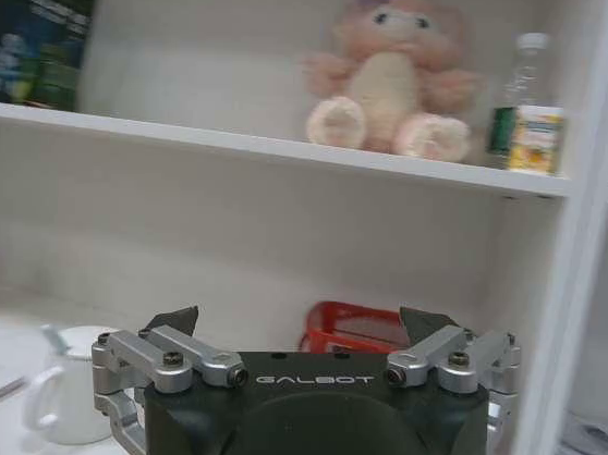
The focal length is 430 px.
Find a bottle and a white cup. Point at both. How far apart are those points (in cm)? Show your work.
Bottle: at (522, 89), depth: about 51.8 cm
White cup: at (60, 413), depth: about 42.7 cm
Offset in the image plane: about 62.8 cm
Depth offset = 51.8 - 42.7 = 9.1 cm
Straight-line distance = sqrt(offset in the image plane^2 + depth offset^2) = sqrt(62.8^2 + 9.1^2) = 63.5 cm
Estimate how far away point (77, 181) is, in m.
0.83
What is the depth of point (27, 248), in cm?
86.5
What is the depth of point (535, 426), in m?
0.44
